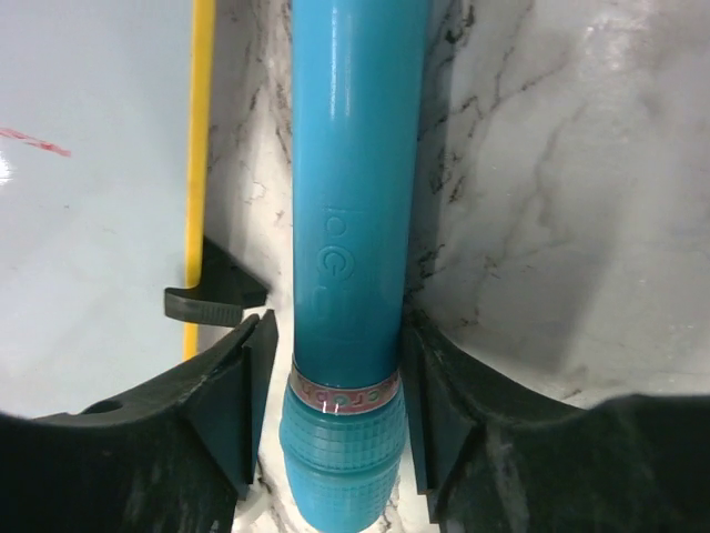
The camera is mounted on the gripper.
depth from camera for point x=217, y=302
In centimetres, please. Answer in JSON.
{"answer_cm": 16.9}
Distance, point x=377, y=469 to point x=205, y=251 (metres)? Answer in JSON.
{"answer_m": 0.116}
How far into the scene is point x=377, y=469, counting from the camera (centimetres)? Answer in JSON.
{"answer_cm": 13.9}
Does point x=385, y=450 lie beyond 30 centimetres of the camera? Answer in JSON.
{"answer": false}
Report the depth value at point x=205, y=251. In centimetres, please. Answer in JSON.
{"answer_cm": 19.2}
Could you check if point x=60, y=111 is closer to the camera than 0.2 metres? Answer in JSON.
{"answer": true}
